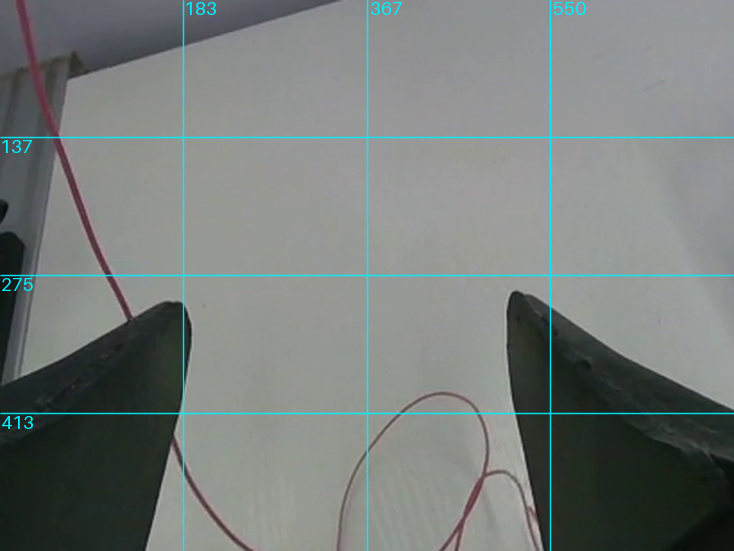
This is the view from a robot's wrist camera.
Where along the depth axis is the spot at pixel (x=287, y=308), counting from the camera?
about 38.1 cm

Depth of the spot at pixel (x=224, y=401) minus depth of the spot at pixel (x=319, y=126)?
about -10.1 cm

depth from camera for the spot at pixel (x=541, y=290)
about 35.4 cm

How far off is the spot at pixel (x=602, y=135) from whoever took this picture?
about 40.4 cm

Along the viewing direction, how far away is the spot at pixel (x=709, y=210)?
about 36.1 cm

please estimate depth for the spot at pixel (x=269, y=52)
about 51.7 cm

